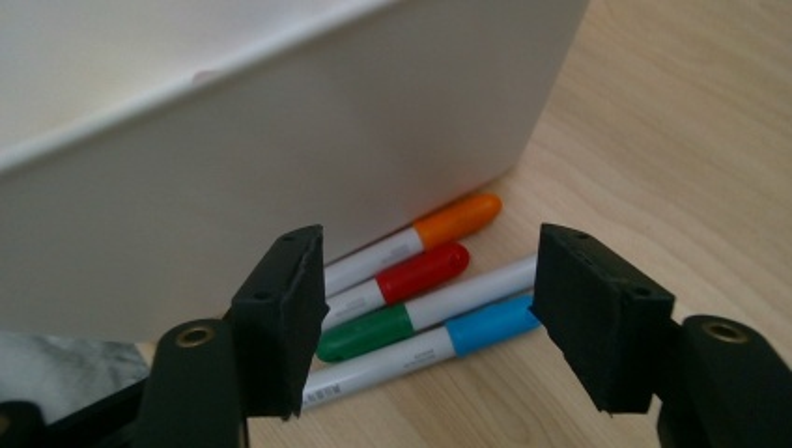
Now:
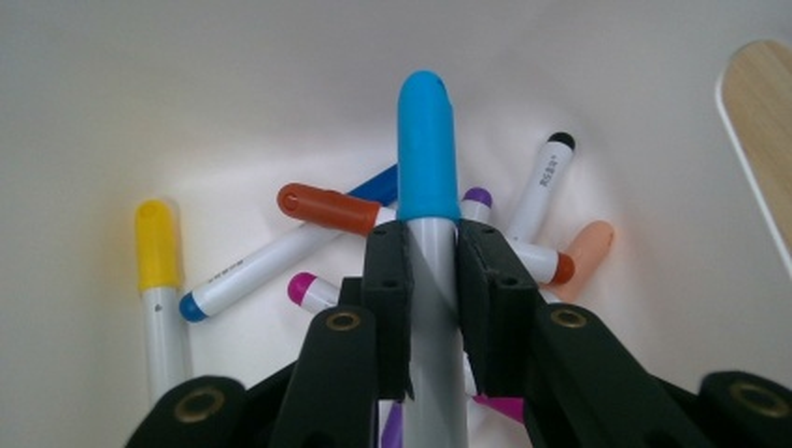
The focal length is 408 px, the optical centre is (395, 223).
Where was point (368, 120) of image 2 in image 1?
[251, 27]
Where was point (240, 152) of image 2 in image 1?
[159, 80]
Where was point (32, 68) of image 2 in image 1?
out of view
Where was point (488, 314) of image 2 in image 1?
on the gripper
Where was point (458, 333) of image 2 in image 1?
on the gripper
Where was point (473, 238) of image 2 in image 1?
on the gripper
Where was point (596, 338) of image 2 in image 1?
on the gripper
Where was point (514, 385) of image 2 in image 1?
on the gripper
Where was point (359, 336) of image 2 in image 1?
on the gripper
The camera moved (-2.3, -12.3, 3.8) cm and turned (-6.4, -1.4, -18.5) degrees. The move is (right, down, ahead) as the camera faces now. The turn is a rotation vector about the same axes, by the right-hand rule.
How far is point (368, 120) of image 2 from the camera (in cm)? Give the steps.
Match in image 1: (251, 27)
Lens distortion: small
Without the rotation = (251, 27) rotated by (6.4, 1.4, 18.5) degrees = (334, -68)
Parallax in y = -68 - 120 = -188 px
Pixels from centre = -68 - 223 = -291 px
Depth = (focal length × move down - pixels from centre × move ahead) / parallax = (408 × (-12.3) - (-291) × 3.8) / (-188) = (-5018.4 - (-1105.8)) / (-188) = -3912.6 / (-188) = 20.8 cm
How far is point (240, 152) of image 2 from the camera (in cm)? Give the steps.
Match in image 1: (159, 80)
Lens distortion: small
Without the rotation = (159, 80) rotated by (6.4, 1.4, 18.5) degrees = (226, -41)
Parallax in y = -41 - 152 = -193 px
Pixels from centre = -41 - 223 = -264 px
Depth = (focal length × move down - pixels from centre × move ahead) / parallax = (408 × (-12.3) - (-264) × 3.8) / (-193) = (-5018.4 - (-1003.2)) / (-193) = -4015.2 / (-193) = 20.8 cm
